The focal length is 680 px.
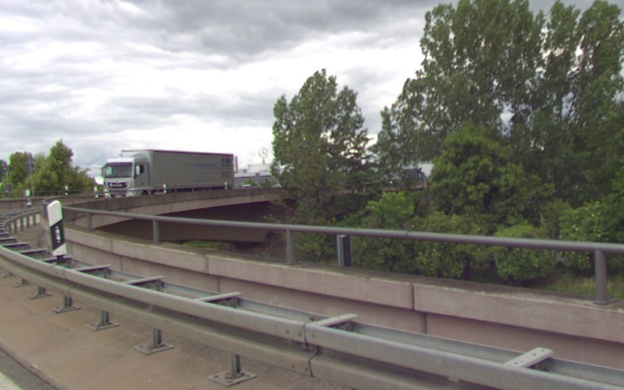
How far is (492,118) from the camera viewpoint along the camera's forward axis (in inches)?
2174

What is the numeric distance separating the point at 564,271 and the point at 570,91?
17015 mm

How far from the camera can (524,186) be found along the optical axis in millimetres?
51060

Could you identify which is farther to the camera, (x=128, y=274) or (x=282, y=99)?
(x=282, y=99)

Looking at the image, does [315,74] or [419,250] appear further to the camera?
[315,74]

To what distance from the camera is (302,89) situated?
67.0m

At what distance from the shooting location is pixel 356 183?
212 ft

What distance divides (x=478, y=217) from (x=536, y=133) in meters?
11.7

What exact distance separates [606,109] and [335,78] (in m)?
26.4

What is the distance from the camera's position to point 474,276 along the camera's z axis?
4989cm

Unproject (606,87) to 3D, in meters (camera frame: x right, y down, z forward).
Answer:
(24.28, -8.58, 53.16)

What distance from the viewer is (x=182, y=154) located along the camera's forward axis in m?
55.8

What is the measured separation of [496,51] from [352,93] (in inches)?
652

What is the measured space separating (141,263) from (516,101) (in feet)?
195

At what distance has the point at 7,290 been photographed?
33.4ft

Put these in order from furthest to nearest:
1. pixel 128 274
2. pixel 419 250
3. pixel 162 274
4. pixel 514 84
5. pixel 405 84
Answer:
pixel 405 84 > pixel 514 84 > pixel 419 250 > pixel 128 274 > pixel 162 274

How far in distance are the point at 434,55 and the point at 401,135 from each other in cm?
1227

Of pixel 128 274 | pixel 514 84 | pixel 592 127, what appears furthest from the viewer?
pixel 514 84

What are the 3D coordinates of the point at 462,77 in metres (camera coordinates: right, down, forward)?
(12.59, -9.47, 54.86)

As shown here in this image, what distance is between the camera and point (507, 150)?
49.8 meters

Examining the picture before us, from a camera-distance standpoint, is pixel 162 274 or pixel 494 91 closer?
pixel 162 274

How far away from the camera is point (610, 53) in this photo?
53.5 metres

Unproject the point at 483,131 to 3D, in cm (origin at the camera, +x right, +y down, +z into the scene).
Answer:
(1339, -479, 5135)
